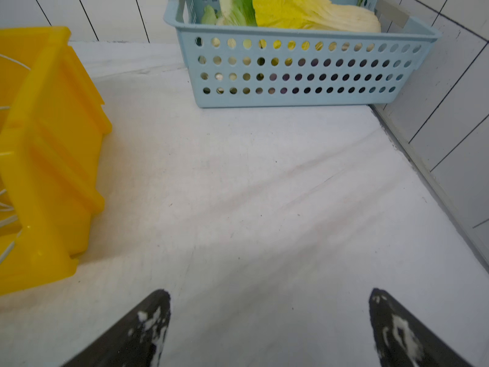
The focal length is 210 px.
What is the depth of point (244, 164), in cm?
20.4
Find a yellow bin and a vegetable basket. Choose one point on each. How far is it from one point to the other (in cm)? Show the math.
Yellow bin: at (46, 123), depth ≈ 12.2 cm
Vegetable basket: at (252, 66), depth ≈ 21.4 cm
Gap across the image ≈ 14.0 cm
Depth gap = 21.4 - 12.2 = 9.2 cm
Total distance = √(gap across the image² + depth gap²) = √(14.0² + 9.2²) = 16.8 cm
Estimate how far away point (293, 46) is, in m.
0.211
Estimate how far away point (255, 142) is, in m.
0.224
